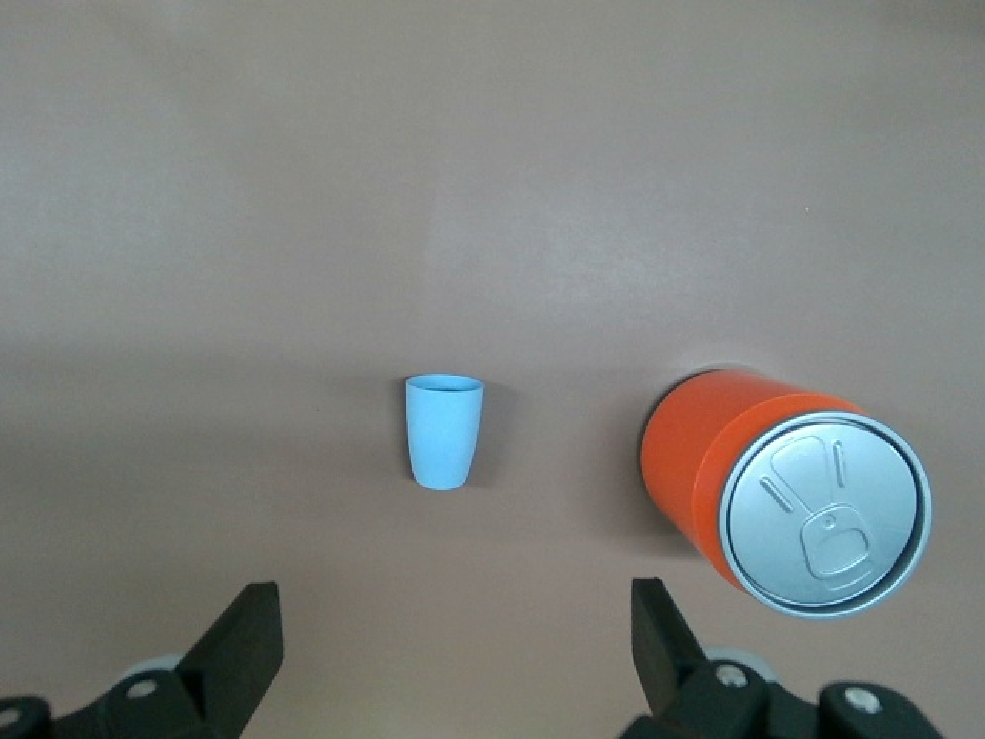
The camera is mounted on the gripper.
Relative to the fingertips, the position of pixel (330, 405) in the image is higher.
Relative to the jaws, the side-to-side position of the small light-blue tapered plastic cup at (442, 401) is 37 mm left.
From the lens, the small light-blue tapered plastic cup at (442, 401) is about 576 mm away.
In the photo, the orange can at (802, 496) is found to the right of the gripper.
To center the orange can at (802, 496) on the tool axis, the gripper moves 245 mm right and 67 mm down.
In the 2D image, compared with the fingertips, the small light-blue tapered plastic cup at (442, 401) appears higher.
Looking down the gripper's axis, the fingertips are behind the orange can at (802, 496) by 275 mm.
